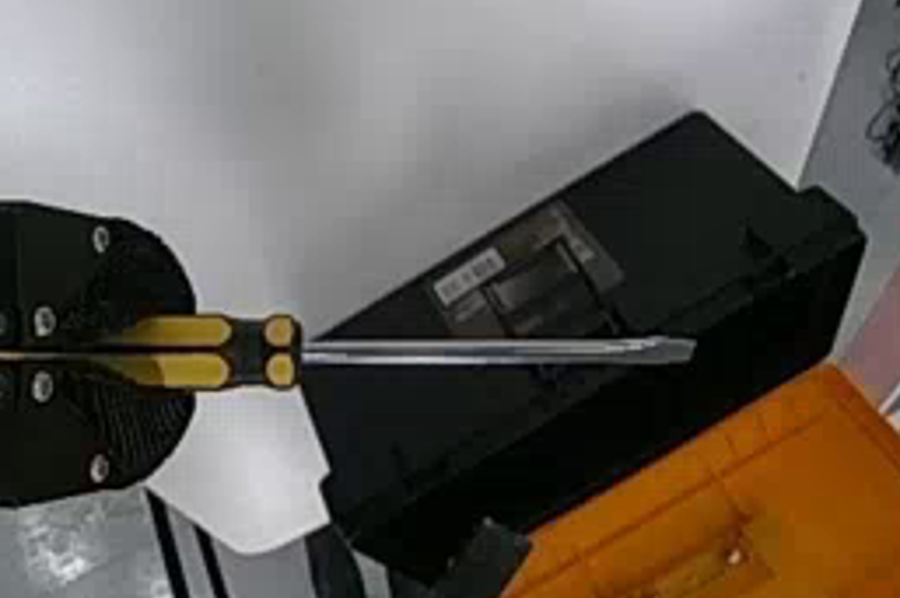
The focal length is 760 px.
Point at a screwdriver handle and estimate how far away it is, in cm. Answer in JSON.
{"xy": [187, 351], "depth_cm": 16.7}
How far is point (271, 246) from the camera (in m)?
0.449
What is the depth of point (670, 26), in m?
0.451
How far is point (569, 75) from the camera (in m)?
0.447
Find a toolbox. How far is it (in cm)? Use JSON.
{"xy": [681, 246], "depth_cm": 46.2}
